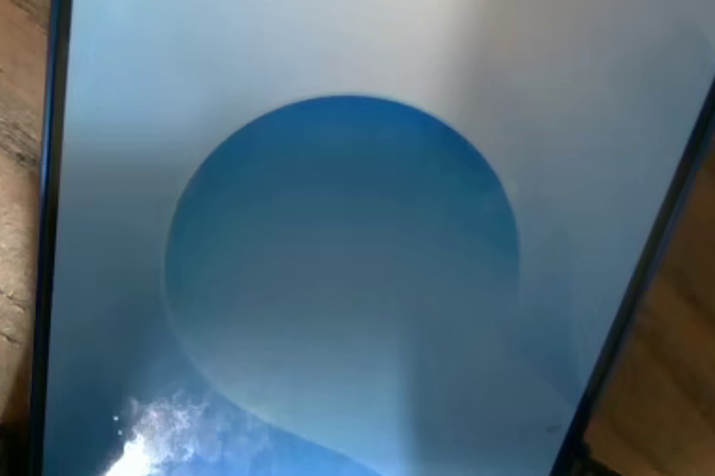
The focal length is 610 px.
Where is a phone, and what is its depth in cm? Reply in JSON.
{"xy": [381, 119], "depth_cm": 7.7}
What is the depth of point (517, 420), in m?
0.091
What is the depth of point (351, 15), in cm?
7.3
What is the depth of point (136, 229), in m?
0.082
